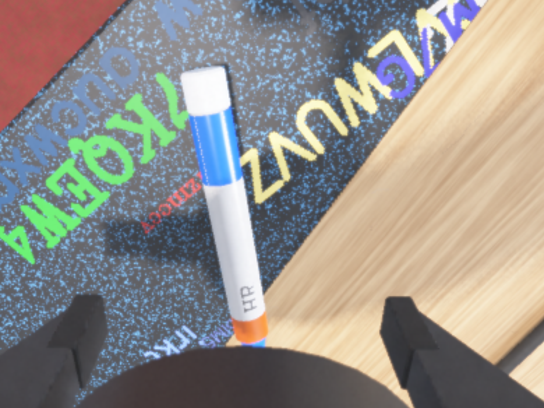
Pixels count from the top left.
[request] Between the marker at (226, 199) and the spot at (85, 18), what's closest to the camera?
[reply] the marker at (226, 199)
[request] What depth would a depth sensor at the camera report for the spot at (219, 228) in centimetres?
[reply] around 17.5 cm
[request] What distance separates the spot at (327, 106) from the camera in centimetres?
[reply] around 17.5 cm
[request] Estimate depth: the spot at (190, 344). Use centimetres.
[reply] around 21.4 cm
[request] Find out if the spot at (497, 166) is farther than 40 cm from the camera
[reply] no
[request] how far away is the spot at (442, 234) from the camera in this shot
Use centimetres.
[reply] around 19.6 cm
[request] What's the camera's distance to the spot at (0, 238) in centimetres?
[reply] around 18.8 cm
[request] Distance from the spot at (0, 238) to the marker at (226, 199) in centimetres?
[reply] around 10.1 cm
